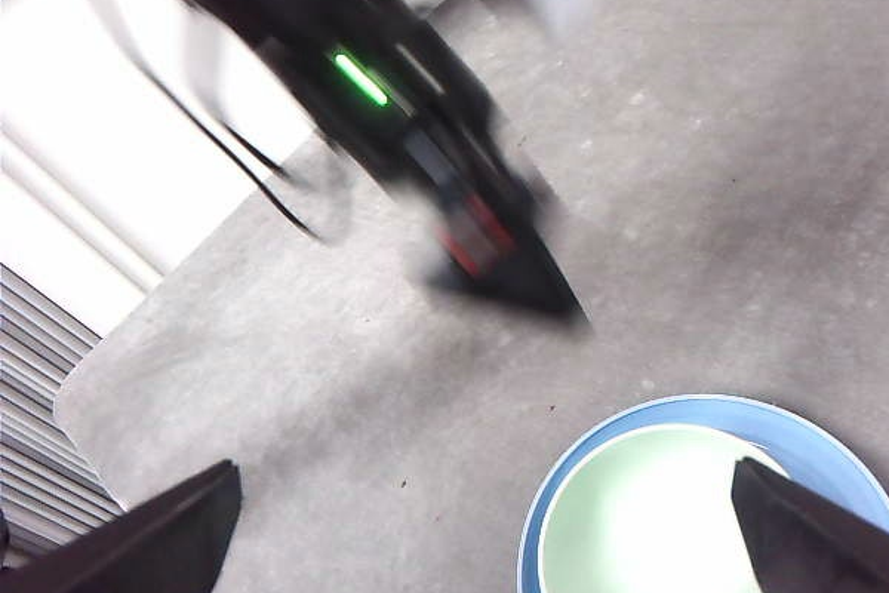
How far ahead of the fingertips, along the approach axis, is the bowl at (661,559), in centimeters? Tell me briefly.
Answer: 20.4 centimetres from the fingertips.
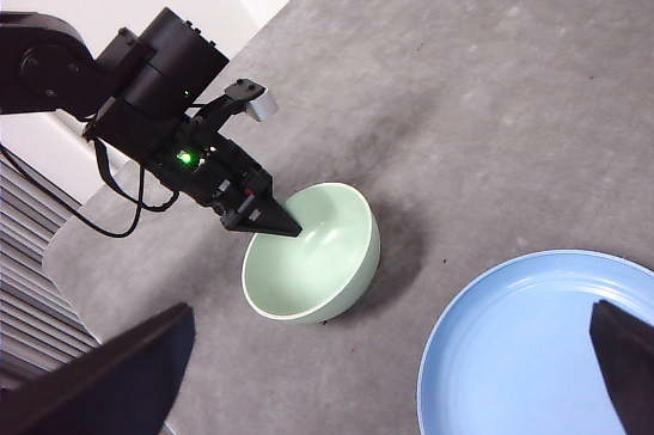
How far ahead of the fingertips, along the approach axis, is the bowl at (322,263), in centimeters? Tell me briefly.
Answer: 35.7 centimetres from the fingertips.
